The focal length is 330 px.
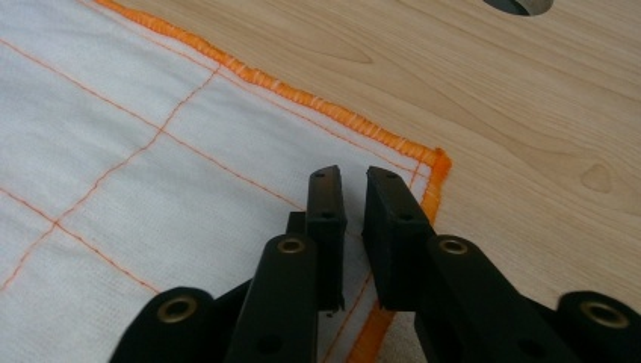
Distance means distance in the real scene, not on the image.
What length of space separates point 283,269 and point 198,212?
0.199ft

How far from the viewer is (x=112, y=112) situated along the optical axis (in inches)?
4.94

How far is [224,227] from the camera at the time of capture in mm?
109

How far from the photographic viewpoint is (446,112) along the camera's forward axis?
0.465 feet

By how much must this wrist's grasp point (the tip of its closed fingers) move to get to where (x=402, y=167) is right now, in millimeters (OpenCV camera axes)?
(23, -12, 15)

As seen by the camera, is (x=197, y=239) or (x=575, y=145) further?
(x=575, y=145)

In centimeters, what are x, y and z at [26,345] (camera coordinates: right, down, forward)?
(-8.0, 4.5, 8.9)

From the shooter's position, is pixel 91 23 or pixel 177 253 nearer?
pixel 177 253

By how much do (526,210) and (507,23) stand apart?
0.111m

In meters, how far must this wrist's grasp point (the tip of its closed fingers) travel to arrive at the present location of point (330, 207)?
0.036

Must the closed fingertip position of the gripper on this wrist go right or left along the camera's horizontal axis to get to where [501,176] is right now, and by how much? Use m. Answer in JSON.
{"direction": "right", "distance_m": 0.063}

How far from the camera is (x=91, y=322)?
3.67 inches

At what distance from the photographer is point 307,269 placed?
6.1cm

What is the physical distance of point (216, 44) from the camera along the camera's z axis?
0.147 metres

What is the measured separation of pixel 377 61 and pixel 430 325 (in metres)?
0.120

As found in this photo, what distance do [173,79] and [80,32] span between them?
5.0 centimetres

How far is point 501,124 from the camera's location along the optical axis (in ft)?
0.465

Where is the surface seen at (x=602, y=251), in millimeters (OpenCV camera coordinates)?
(103, 26, 119)

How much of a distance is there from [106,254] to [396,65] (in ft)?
0.449

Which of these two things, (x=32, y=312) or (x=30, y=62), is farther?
(x=30, y=62)

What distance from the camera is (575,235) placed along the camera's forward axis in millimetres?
121

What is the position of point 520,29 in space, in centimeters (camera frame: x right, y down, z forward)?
(10.7, -8.1, 17.3)

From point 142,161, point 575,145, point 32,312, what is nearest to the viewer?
point 32,312

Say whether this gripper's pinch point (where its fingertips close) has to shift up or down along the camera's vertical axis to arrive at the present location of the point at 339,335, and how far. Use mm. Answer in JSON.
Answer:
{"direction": "down", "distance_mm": 39}

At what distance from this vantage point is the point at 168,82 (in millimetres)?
135

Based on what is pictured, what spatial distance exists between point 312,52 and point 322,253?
10.8 centimetres

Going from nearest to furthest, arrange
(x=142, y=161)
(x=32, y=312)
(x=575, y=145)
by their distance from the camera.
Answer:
(x=32, y=312) → (x=142, y=161) → (x=575, y=145)
